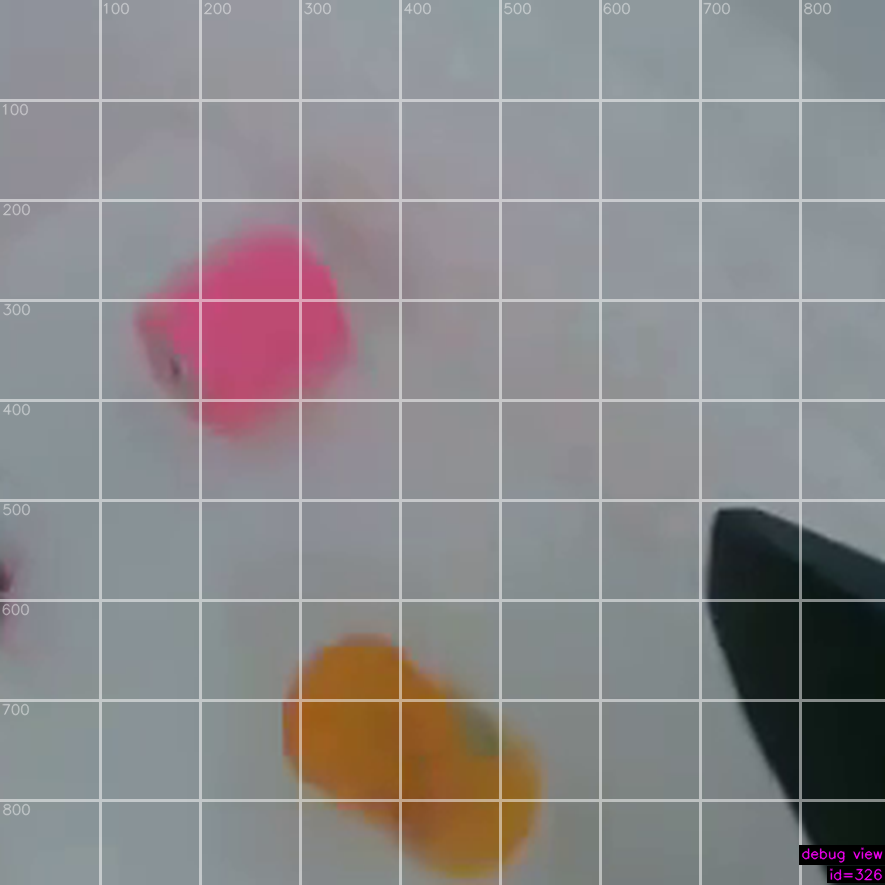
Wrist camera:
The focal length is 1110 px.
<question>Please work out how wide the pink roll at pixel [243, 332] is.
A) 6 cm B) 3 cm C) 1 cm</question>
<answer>A) 6 cm</answer>
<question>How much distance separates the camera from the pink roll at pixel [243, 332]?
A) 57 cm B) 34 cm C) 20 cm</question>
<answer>B) 34 cm</answer>
